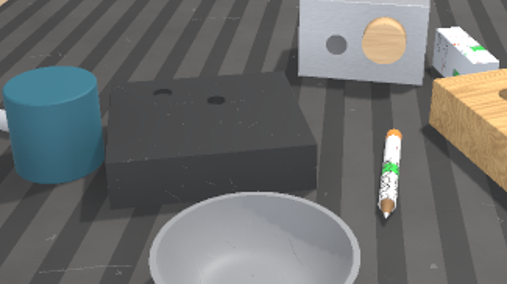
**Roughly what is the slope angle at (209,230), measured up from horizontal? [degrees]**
Approximately 55°

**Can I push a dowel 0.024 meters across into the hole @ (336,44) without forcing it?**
Nope

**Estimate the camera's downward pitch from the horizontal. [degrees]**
Approximately 30°

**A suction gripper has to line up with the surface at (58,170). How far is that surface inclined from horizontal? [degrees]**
Approximately 90°

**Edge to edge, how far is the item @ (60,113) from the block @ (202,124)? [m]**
Approximately 0.005 meters

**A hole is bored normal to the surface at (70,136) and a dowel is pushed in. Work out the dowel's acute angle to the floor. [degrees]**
Approximately 0°

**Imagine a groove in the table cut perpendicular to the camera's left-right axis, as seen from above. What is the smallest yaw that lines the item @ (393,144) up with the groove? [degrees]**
Approximately 13°

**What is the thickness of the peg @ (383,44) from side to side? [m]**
Approximately 0.031 meters

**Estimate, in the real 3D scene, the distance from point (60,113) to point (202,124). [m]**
Approximately 0.078 meters

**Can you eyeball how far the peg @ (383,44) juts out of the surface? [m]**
Approximately 0.015 meters

